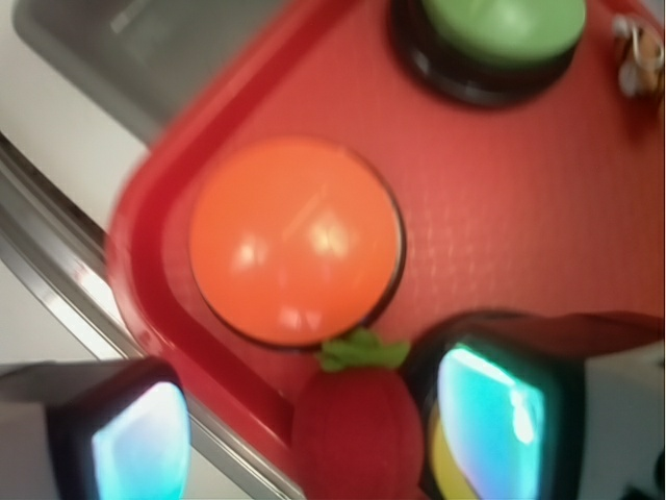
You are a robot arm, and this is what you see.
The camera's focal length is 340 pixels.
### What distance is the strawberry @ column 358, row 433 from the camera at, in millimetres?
Roughly 101 mm.

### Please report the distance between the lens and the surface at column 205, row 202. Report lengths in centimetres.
Roughly 11.7 cm.

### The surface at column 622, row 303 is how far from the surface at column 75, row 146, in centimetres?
Roughly 26.8 cm.

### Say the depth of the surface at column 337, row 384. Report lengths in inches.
Roughly 4.4 in.

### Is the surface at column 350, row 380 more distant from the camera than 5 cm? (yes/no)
Yes.

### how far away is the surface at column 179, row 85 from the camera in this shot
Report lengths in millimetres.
Roughly 159 mm.

